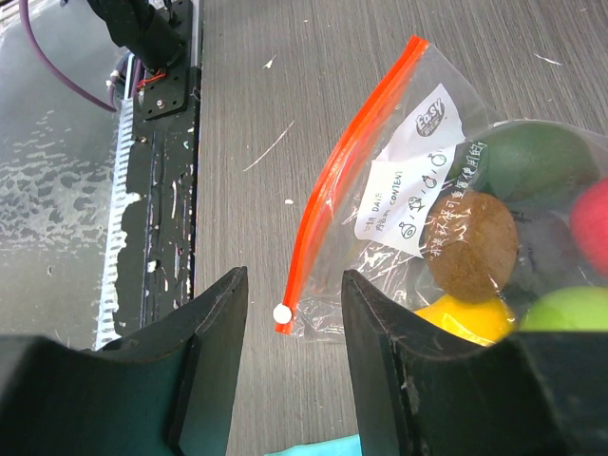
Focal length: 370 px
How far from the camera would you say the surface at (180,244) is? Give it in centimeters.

Approx. 42 centimeters

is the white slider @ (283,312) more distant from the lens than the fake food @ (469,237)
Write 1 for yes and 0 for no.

1

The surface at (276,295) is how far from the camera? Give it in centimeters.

Approx. 36 centimeters

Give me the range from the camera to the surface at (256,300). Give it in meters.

Approx. 0.37 meters

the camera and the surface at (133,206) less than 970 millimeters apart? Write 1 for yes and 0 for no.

1

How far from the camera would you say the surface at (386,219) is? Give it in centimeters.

Approx. 24 centimeters

